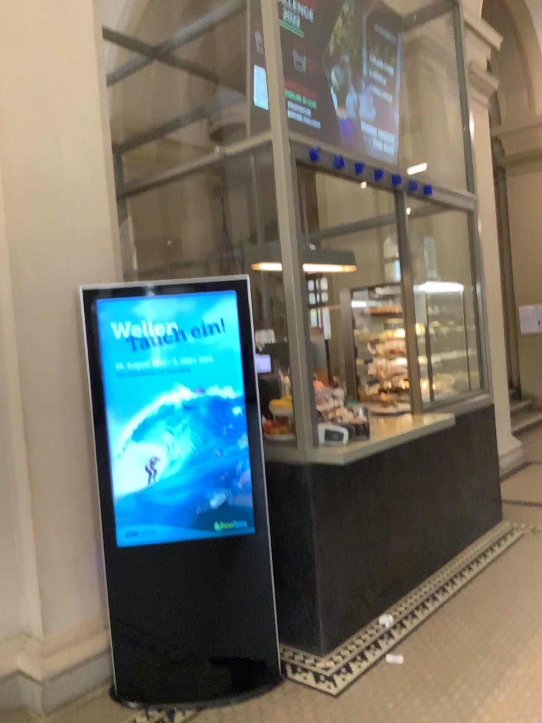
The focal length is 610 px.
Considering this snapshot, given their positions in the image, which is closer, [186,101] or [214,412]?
[214,412]

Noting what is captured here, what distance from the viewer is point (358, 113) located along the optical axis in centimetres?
431

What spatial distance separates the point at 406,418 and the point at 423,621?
3.57ft

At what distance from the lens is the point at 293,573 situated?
2.96 metres

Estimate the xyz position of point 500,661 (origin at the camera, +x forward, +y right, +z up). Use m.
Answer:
(2.71, 1.01, -1.34)

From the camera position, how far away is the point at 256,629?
2762mm

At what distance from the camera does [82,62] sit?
2977mm

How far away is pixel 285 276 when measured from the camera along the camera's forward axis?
2893 millimetres

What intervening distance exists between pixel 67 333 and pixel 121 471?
0.69 metres

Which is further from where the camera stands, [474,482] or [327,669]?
[474,482]

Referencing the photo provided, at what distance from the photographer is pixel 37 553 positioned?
2.69 metres

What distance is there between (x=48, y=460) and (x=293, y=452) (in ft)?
3.73

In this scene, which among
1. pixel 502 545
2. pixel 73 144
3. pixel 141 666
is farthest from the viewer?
pixel 502 545

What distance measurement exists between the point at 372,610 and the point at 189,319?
1855mm

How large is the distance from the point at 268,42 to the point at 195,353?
1.49 meters

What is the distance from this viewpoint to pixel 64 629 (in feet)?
9.06

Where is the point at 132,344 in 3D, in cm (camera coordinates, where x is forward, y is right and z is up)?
(273, -63, 7)

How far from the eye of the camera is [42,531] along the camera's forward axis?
2.71m

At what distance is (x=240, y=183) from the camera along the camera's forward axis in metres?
3.85

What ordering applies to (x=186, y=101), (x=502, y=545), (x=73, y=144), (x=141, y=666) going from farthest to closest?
1. (x=502, y=545)
2. (x=186, y=101)
3. (x=73, y=144)
4. (x=141, y=666)

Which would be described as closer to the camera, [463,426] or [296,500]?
[296,500]

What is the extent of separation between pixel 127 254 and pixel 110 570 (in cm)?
157

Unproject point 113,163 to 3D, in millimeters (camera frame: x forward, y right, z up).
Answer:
(3119, -818, 1004)
